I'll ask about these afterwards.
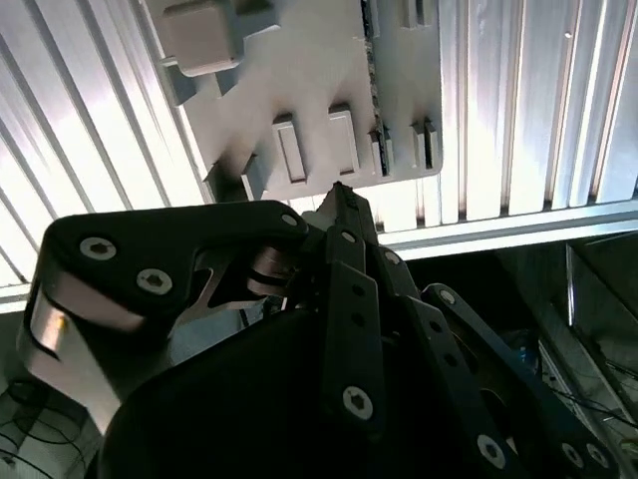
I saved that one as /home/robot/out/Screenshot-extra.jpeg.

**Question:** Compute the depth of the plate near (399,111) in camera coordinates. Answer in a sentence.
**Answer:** The plate near (399,111) is at a depth of 32.3 cm.

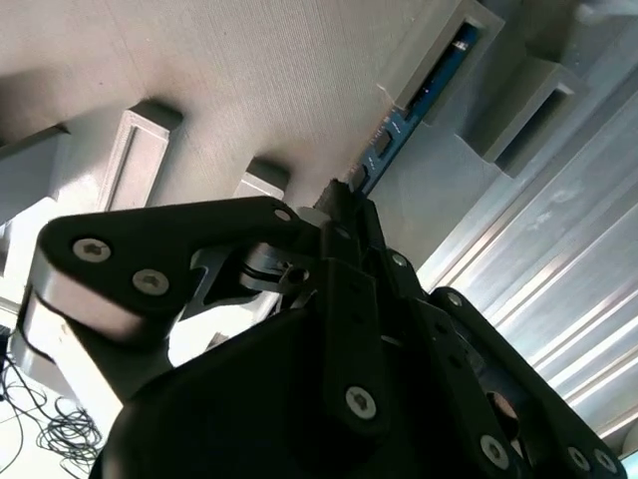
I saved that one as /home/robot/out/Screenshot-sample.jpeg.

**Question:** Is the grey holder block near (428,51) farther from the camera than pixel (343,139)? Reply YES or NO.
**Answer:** NO

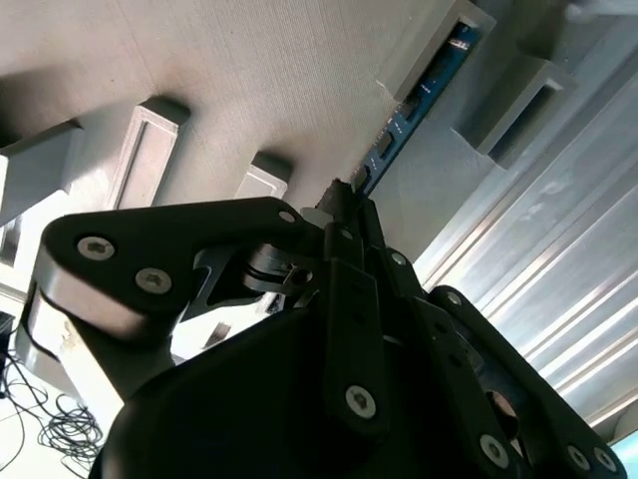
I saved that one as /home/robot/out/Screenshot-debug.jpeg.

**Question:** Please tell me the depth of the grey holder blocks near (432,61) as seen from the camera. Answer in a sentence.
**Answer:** The distance between the lens and the grey holder blocks near (432,61) is 12.7 cm.

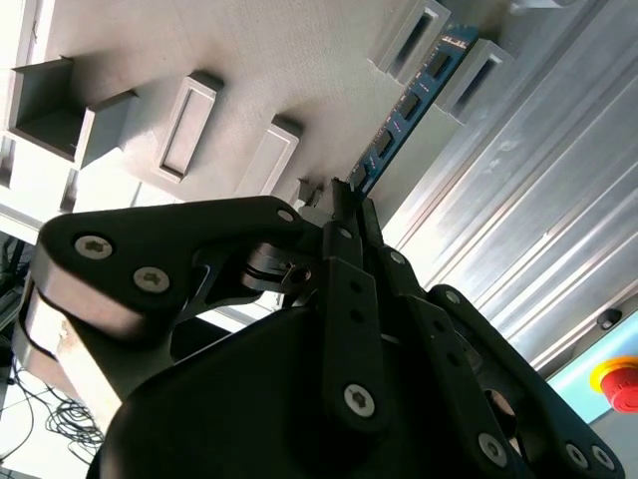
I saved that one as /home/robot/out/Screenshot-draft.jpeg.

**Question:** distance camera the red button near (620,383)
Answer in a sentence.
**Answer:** The red button near (620,383) is at a depth of 25.1 cm.

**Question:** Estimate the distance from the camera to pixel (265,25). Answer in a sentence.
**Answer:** Pixel (265,25) is at a depth of 19.1 cm.

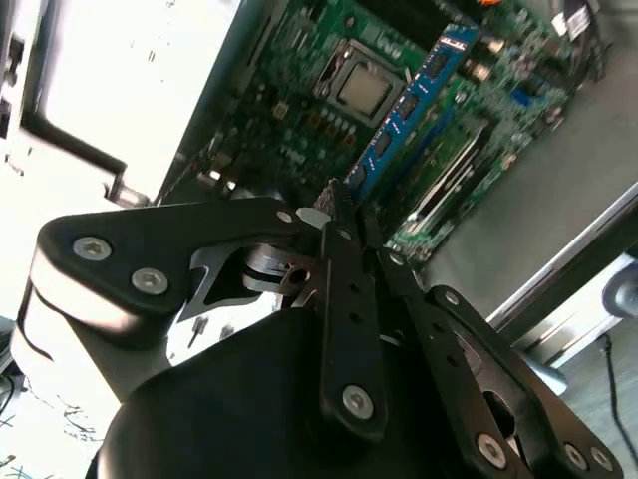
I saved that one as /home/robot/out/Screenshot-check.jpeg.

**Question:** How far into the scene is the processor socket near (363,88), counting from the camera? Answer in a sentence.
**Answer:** From where the picture was taken, the processor socket near (363,88) is about 33.6 cm away.

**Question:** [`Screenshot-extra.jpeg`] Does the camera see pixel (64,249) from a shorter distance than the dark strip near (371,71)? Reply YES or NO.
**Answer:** YES

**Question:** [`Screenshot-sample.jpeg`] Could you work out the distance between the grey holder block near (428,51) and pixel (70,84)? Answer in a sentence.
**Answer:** A string stretched from the grey holder block near (428,51) to pixel (70,84) would measure 13.0 cm.

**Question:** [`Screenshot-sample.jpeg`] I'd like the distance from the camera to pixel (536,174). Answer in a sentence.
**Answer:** The camera is separated from pixel (536,174) by 16.4 cm.

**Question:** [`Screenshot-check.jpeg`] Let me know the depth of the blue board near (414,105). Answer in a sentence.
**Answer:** The blue board near (414,105) appears at a camera distance of 15.1 cm.

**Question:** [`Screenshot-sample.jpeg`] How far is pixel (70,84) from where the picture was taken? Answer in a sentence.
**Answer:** By my estimate, pixel (70,84) is 14.8 cm from the camera.

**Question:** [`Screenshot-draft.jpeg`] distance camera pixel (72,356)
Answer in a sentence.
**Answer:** The range from the camera to pixel (72,356) is 7.3 cm.

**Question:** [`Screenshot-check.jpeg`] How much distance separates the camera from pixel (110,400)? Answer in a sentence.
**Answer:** From where the picture was taken, pixel (110,400) is about 6.7 cm away.

